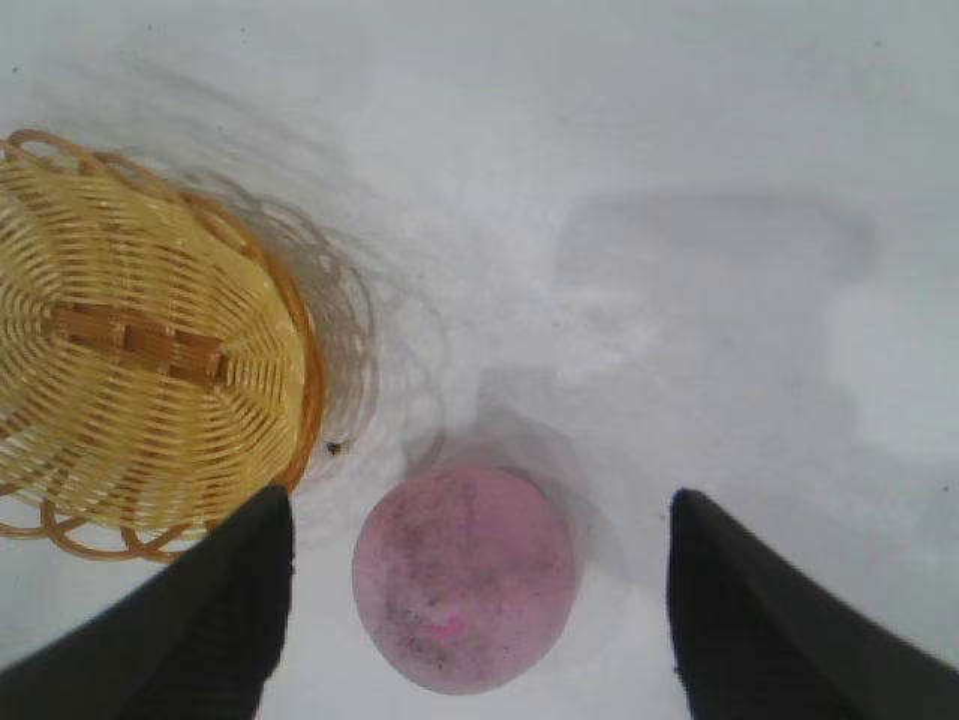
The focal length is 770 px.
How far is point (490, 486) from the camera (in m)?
0.22
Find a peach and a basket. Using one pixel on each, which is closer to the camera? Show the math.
Peach: at (466, 578), depth ≈ 19.7 cm
Basket: at (141, 390), depth ≈ 26.2 cm
Comparison: 19.7 < 26.2
Answer: peach
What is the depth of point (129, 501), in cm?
25.0
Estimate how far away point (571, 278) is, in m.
0.23
